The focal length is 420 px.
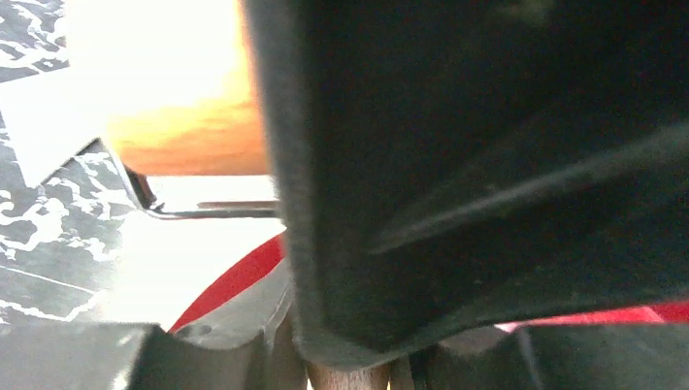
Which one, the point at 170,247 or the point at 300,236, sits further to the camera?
the point at 170,247

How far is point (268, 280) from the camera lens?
0.336 ft

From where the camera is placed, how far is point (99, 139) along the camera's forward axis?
0.827ft

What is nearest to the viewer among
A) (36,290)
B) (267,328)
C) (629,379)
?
(629,379)

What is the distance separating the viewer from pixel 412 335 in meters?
0.06

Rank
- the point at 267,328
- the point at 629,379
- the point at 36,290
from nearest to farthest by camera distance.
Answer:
the point at 629,379, the point at 267,328, the point at 36,290

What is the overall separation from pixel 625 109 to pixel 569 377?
0.02 meters

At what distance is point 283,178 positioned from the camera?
38 millimetres

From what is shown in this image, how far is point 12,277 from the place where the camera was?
8.48 inches

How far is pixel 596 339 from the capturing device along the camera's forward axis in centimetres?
3.2

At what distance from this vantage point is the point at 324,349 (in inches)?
2.36

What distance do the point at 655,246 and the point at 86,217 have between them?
0.26 metres

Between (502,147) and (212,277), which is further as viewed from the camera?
(212,277)

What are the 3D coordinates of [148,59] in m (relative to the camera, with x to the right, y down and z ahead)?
(-0.020, -0.014, 0.044)

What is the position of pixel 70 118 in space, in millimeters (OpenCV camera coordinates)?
(-167, -46, 257)

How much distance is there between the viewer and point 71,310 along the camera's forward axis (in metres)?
0.21

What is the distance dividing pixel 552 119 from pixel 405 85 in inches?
0.57

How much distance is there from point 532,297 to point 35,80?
0.32m

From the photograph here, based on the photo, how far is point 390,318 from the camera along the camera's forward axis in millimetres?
55

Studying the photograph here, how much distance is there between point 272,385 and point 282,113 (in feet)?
0.19

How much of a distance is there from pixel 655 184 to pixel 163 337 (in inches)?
1.97

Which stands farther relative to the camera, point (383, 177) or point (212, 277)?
point (212, 277)

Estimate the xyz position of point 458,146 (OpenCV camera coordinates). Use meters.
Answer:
(0.011, -0.005, 0.039)
